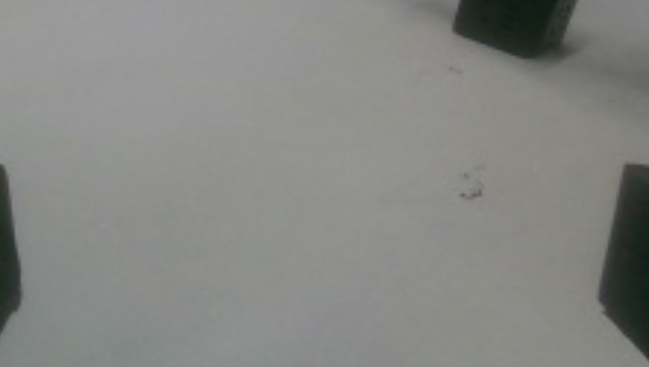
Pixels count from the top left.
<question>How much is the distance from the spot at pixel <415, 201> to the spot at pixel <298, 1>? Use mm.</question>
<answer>Around 231 mm.</answer>
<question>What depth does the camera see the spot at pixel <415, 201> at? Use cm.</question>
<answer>Around 26.7 cm.</answer>
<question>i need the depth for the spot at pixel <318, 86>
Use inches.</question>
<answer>Around 13.3 in.</answer>
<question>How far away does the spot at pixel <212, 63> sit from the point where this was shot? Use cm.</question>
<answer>Around 34.0 cm.</answer>
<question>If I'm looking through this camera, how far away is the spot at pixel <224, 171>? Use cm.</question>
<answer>Around 25.8 cm.</answer>
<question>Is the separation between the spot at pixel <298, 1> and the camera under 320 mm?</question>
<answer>No.</answer>
